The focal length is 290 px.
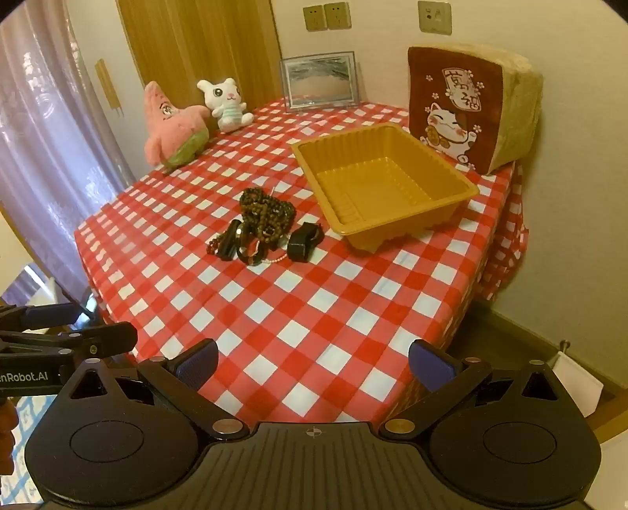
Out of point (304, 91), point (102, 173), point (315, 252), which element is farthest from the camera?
point (102, 173)

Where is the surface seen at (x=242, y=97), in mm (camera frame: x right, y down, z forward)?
(-232, -569, 827)

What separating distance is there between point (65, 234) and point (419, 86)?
171.7cm

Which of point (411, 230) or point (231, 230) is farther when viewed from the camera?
point (231, 230)

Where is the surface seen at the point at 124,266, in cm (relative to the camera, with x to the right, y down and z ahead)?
(-33.9, -0.8, 45.0)

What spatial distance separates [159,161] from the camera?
24.35 inches

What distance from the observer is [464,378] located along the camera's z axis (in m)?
0.07

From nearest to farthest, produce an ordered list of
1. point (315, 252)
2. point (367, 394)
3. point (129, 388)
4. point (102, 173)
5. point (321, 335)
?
point (129, 388) → point (367, 394) → point (321, 335) → point (315, 252) → point (102, 173)

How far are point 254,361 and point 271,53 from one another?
99.5cm

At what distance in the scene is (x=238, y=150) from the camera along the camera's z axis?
668 mm

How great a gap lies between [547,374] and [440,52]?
56.5 centimetres

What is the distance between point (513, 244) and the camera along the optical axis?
69.3 cm

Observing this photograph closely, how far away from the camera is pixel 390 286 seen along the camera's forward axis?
34.5 cm

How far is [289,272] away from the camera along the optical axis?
38.5 cm

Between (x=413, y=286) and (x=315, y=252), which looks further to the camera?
(x=315, y=252)

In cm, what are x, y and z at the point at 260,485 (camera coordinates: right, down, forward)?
(-0.9, 3.6, 3.9)

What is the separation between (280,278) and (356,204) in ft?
0.60

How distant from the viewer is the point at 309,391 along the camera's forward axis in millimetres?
275

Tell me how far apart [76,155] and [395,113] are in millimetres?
1481

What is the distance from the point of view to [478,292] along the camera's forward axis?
2.886 ft

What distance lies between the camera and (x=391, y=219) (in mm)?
331

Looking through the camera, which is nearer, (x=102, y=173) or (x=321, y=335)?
(x=321, y=335)

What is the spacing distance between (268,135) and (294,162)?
0.19m
